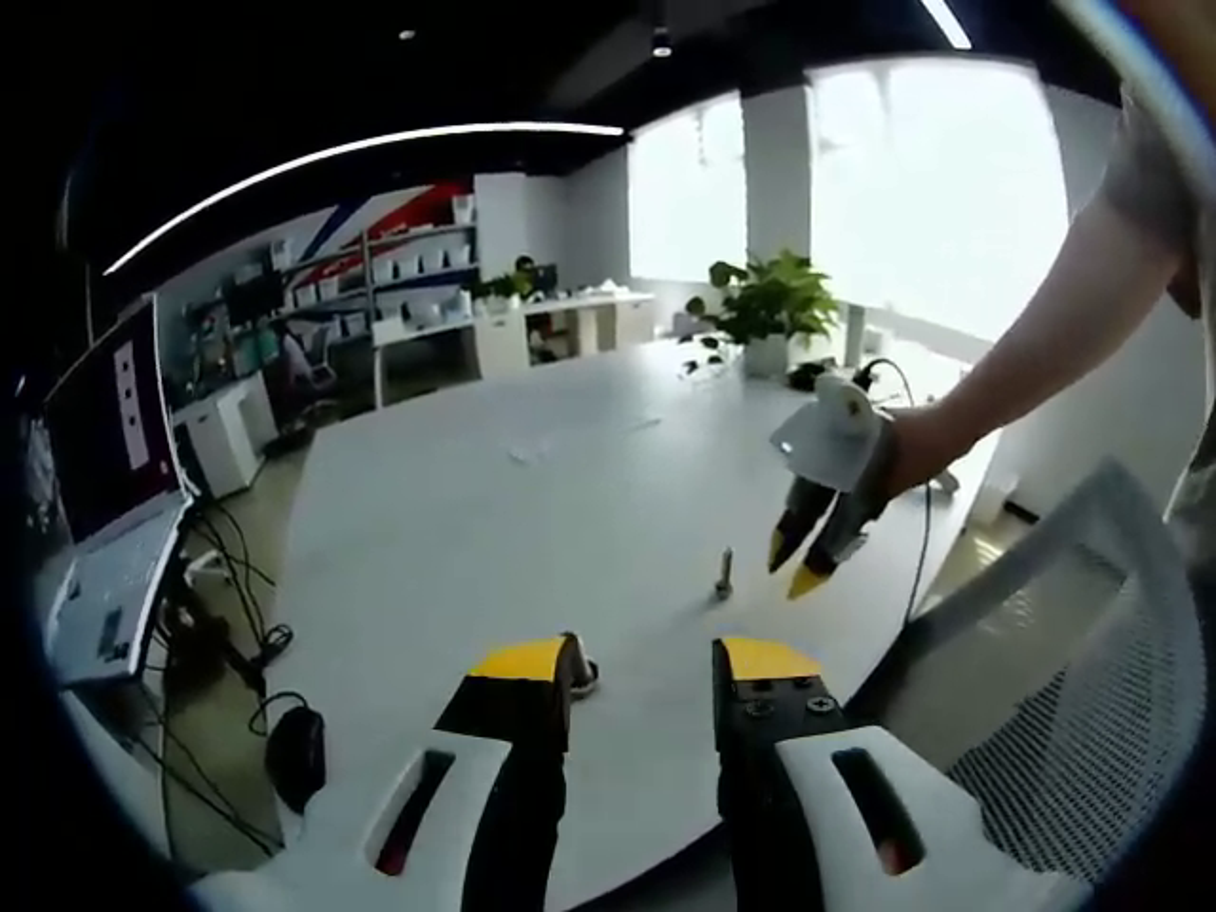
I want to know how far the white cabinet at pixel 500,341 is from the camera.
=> 295.9 cm
